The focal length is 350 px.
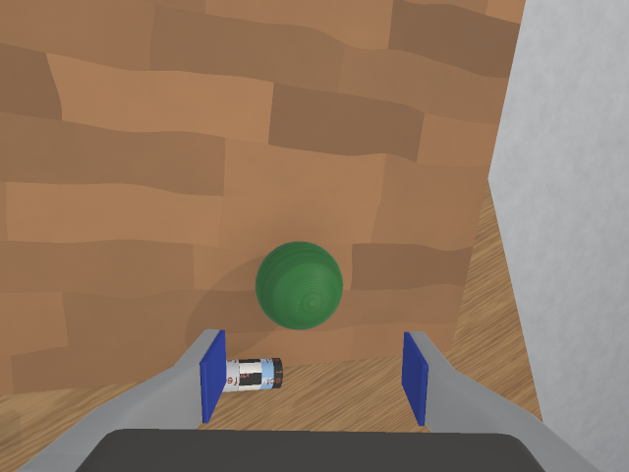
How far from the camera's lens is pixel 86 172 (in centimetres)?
20.2

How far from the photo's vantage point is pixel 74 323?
22.0 cm

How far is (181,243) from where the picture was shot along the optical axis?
22.7 centimetres

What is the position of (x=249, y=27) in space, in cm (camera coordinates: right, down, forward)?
(-3.9, -12.3, 20.8)

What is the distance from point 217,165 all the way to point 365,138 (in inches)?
4.05

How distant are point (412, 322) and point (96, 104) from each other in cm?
27.3

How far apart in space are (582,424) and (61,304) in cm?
206.3

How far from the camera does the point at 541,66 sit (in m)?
1.026

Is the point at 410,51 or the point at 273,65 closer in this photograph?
the point at 273,65

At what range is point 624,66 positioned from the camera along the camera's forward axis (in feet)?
3.683

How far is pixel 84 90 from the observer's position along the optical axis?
0.192m

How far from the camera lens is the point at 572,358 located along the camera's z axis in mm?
1423

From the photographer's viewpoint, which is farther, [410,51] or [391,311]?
[391,311]

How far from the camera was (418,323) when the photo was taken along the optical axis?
0.305 meters

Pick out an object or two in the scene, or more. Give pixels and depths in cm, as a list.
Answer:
- ball (299, 285): 20.1 cm
- battery (254, 374): 24.6 cm

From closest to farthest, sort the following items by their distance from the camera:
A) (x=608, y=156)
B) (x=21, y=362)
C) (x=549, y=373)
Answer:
(x=21, y=362), (x=608, y=156), (x=549, y=373)

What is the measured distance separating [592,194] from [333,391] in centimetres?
135.1

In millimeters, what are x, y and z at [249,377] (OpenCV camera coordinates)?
(-45, 98, 245)
